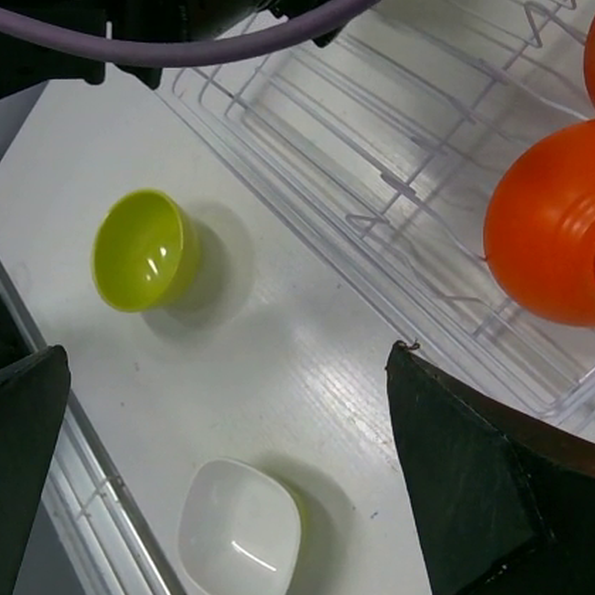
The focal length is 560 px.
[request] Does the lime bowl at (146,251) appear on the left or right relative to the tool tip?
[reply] Should be left.
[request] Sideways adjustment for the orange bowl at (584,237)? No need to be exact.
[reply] 16 centimeters to the right.
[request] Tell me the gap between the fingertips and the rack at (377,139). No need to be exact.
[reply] 35 centimeters.
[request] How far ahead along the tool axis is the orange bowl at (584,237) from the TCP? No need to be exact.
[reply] 10 centimeters ahead.
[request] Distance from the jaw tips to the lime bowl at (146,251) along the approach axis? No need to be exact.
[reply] Close to 30 centimeters.
